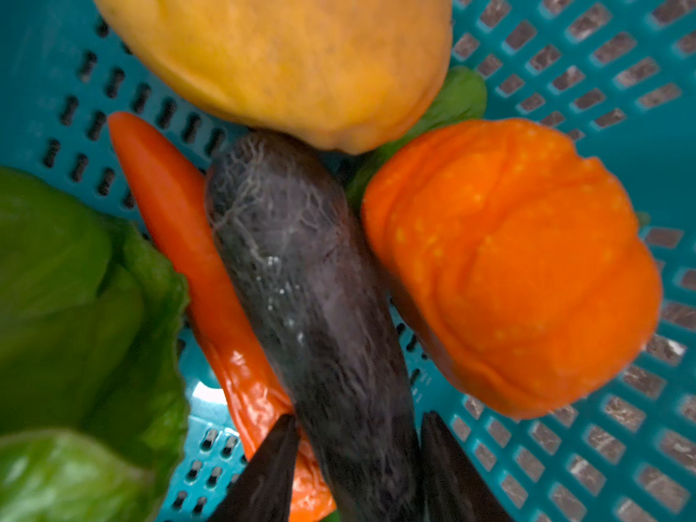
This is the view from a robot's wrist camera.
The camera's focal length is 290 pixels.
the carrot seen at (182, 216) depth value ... 9.2cm
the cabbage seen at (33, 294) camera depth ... 6.4cm
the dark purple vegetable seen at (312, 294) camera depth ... 6.6cm
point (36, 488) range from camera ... 4.4cm
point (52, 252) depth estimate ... 7.2cm
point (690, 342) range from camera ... 7.9cm
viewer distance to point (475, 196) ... 6.2cm
